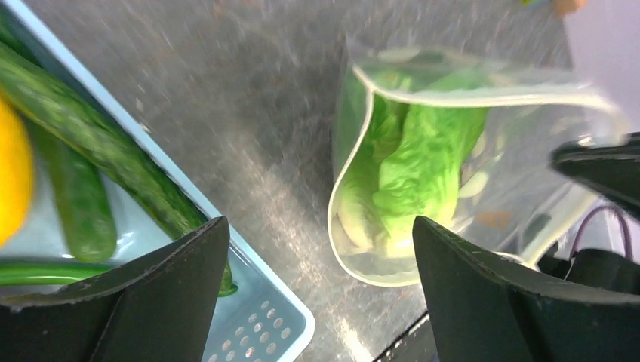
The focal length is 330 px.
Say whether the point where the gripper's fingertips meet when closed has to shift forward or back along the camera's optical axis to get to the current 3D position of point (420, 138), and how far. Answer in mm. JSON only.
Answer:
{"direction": "forward", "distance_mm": 39}

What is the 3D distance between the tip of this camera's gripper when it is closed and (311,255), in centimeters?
18.7

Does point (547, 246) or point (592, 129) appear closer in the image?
point (592, 129)

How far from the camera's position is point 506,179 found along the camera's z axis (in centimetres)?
23.0

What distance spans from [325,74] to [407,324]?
304 millimetres

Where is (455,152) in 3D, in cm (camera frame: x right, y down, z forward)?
(8.6, -1.9, 21.5)

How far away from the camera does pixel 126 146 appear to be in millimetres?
212

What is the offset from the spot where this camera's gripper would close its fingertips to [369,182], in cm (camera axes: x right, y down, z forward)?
(3.0, -1.8, 5.6)

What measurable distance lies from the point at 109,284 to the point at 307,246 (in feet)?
0.84

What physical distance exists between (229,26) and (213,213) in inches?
6.74

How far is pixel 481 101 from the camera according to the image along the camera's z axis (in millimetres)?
141

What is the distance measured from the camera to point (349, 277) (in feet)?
1.15

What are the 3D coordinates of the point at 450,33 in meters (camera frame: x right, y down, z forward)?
(0.150, -0.178, 0.389)

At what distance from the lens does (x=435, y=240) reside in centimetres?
11.8

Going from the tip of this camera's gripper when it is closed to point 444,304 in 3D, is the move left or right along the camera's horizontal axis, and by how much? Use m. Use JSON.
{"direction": "right", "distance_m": 0.042}

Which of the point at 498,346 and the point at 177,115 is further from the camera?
the point at 177,115

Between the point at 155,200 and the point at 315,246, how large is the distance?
6.22 inches

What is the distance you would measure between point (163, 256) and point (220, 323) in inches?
8.92

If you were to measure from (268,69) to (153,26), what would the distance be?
9.5 cm

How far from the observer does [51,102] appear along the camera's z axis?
0.609ft

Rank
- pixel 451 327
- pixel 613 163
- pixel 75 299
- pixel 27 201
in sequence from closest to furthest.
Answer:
1. pixel 75 299
2. pixel 451 327
3. pixel 613 163
4. pixel 27 201

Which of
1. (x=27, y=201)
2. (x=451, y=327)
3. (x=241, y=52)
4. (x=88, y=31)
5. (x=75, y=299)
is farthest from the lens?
(x=241, y=52)

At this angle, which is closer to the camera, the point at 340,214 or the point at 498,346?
the point at 498,346

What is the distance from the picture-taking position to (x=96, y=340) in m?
0.06

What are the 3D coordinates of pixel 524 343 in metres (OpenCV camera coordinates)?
(0.041, 0.034, 0.067)

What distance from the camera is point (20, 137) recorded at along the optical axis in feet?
0.64

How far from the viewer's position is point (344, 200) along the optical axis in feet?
0.73
